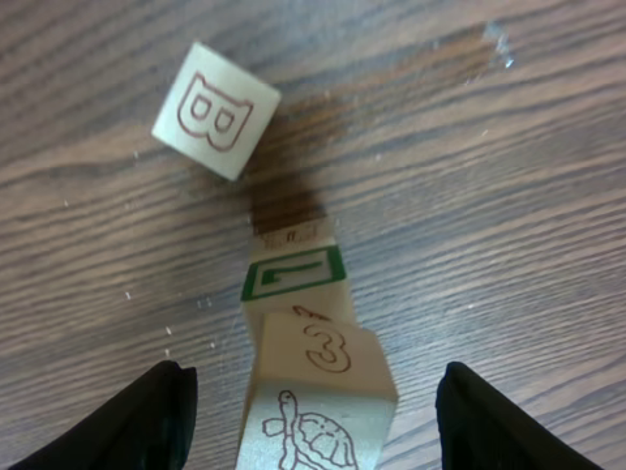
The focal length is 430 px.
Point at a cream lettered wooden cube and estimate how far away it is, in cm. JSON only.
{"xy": [219, 105], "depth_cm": 12.5}
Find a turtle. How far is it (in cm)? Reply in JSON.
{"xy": [318, 445], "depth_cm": 8.7}
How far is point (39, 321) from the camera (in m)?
0.18
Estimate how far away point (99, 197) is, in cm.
16.3
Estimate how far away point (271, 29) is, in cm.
14.7
